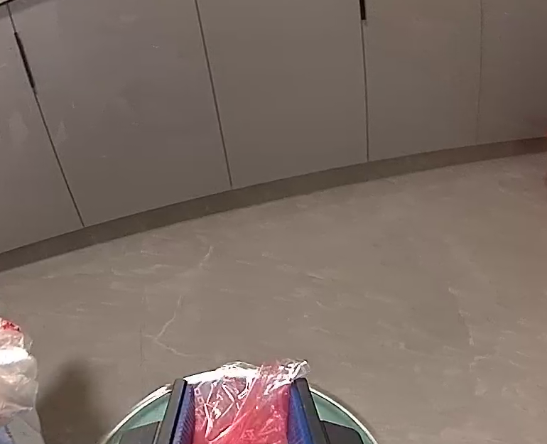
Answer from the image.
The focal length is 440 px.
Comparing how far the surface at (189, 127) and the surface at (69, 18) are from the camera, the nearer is the surface at (69, 18).
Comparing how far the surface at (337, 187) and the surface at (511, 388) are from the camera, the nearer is the surface at (511, 388).
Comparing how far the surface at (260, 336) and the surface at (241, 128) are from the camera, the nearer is the surface at (260, 336).
